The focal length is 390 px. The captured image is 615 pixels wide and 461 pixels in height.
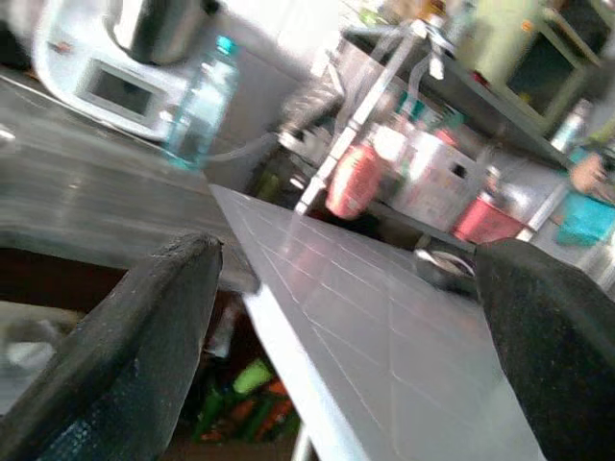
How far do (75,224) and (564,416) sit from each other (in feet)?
1.295

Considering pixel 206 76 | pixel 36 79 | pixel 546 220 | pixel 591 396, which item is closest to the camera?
pixel 591 396

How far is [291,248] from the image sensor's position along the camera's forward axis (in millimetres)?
598

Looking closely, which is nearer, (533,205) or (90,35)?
(90,35)

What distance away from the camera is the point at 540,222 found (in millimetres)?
1144

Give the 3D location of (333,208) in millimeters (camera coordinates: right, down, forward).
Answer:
(54, -27, 782)

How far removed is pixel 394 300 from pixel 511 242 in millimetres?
527

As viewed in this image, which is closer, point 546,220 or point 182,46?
point 182,46

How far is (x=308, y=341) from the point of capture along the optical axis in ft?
1.221

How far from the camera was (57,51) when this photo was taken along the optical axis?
2.102 ft

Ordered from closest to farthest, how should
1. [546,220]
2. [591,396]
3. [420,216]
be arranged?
[591,396], [420,216], [546,220]

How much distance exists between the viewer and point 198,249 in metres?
0.086

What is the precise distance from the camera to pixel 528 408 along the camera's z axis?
7.8 cm

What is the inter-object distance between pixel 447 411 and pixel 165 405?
1.223ft

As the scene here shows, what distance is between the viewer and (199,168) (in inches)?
28.60

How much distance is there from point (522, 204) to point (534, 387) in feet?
4.155

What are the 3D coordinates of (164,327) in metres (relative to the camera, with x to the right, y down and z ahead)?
(-0.025, 0.018, 0.068)

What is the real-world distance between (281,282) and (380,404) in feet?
0.599

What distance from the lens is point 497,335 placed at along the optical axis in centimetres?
9.0

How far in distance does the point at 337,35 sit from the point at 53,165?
747 mm

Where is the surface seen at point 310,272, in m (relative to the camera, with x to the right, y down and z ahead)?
(0.005, 0.070, 0.541)

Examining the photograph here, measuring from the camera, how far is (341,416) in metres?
0.297

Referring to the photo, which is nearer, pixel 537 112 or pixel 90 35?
pixel 90 35
